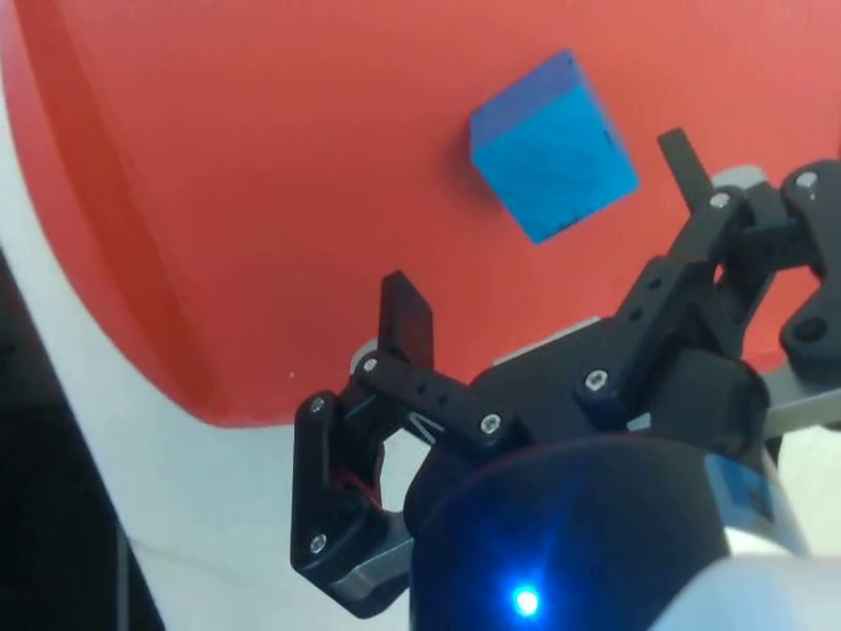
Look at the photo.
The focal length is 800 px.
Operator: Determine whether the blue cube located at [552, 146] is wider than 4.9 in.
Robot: No.
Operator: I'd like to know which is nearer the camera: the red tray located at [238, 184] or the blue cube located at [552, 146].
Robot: blue cube
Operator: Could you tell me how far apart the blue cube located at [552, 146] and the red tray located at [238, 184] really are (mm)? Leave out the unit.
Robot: 153
